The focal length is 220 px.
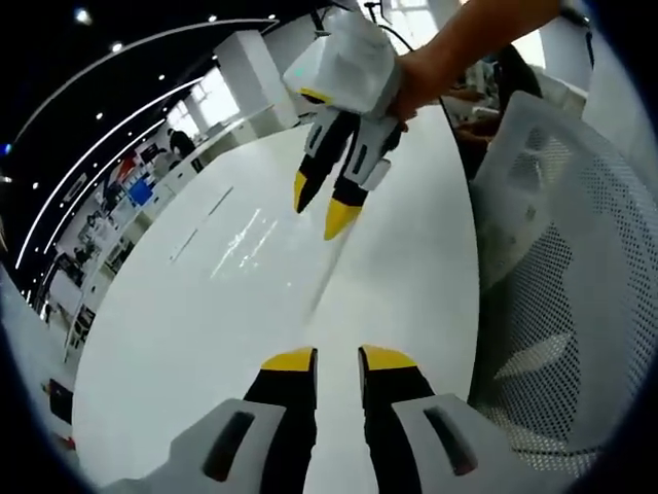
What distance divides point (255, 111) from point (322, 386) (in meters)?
5.115

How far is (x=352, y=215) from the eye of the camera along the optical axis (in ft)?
0.703

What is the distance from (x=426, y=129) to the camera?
0.452 metres

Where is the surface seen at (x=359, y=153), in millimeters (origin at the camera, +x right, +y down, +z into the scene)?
(21, -82, 177)

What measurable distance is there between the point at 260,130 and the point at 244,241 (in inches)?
156.74

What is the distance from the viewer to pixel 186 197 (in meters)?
0.779

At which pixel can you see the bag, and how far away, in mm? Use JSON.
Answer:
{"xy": [327, 276], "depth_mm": 253}

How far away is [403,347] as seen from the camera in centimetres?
17.2

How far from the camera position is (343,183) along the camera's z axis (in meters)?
0.198

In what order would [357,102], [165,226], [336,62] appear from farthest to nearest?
1. [165,226]
2. [357,102]
3. [336,62]

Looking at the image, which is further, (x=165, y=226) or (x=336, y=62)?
(x=165, y=226)

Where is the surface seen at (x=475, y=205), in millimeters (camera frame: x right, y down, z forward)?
(200, -62, 261)

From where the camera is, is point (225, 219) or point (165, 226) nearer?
point (225, 219)

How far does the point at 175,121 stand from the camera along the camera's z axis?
14.264 ft

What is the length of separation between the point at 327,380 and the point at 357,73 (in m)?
0.248

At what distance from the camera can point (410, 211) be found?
0.917 feet

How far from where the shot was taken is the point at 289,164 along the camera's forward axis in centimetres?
53.7

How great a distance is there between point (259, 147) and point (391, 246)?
80.1 cm
